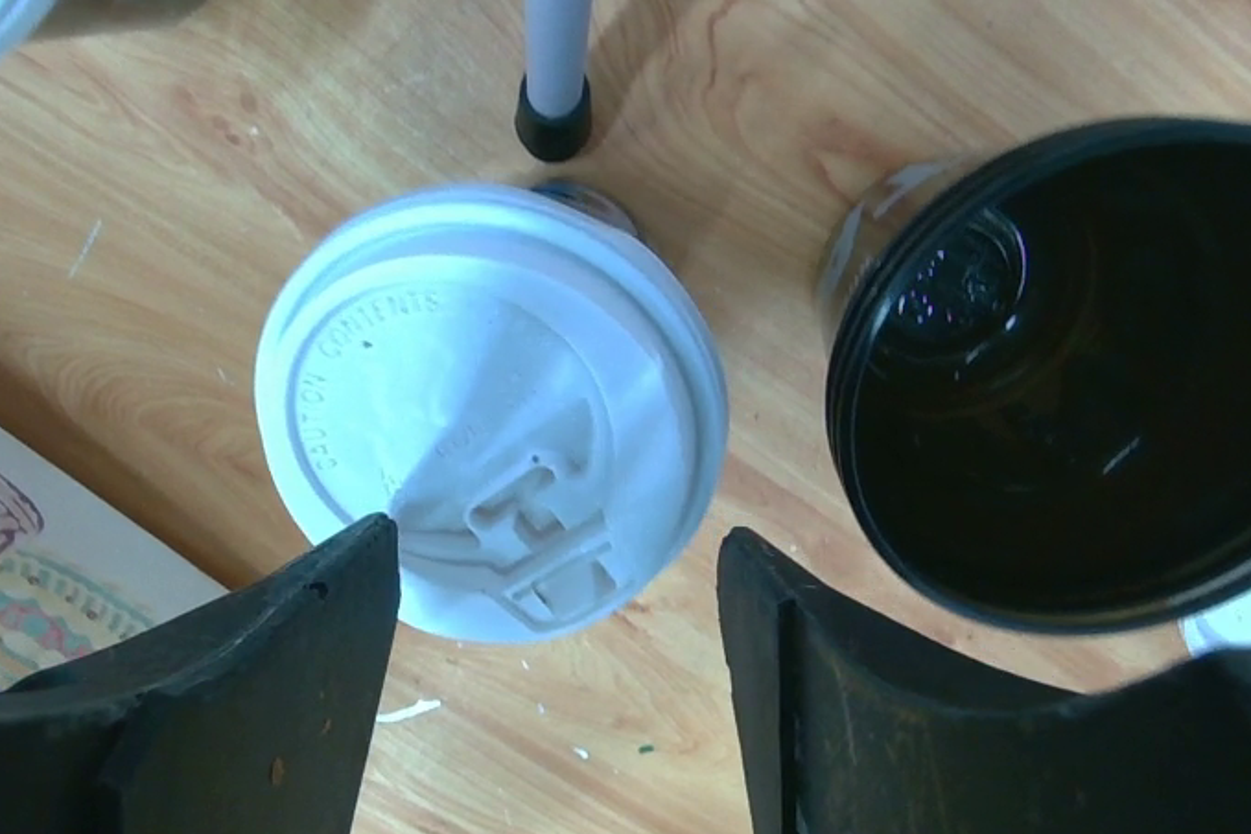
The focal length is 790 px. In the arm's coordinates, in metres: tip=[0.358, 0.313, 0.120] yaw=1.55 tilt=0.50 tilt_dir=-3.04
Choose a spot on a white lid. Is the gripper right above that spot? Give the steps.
White lid: at (489, 378)
Going straight down, the gripper lands at: (555, 532)
Error right in the image: about -0.010 m
Error up in the image: about 0.033 m
Image right, in the arm's axes = (cos(yaw), sin(yaw)) = (cos(1.55), sin(1.55)) = (0.021, 1.000)
Image up, in the arm's axes = (-sin(yaw), cos(yaw)) = (-1.000, 0.021)
Move = error right * image right + error up * image up = -0.010 * (0.021, 1.000) + 0.033 * (-1.000, 0.021) = (-0.033, -0.009) m
Goal = tip + move = (0.358, 0.313) + (-0.033, -0.009) = (0.325, 0.304) m
Length of the move = sqrt((-0.033)^2 + (-0.009)^2) = 0.034 m
Lined up (within 0.02 m)? 0.034 >= 0.02, so no
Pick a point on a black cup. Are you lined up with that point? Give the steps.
Black cup: at (1097, 293)
Going straight down, the gripper lands at: (555, 532)
Error right in the image: about 0.125 m
Error up in the image: about 0.033 m
Image right, in the arm's axes = (cos(yaw), sin(yaw)) = (cos(1.55), sin(1.55)) = (0.021, 1.000)
Image up, in the arm's axes = (-sin(yaw), cos(yaw)) = (-1.000, 0.021)
Move = error right * image right + error up * image up = 0.125 * (0.021, 1.000) + 0.033 * (-1.000, 0.021) = (-0.030, 0.126) m
Goal = tip + move = (0.358, 0.313) + (-0.030, 0.126) = (0.328, 0.439) m
Length of the move = sqrt((-0.030)^2 + 0.126^2) = 0.130 m
Lined up (within 0.02 m)? 0.130 >= 0.02, so no
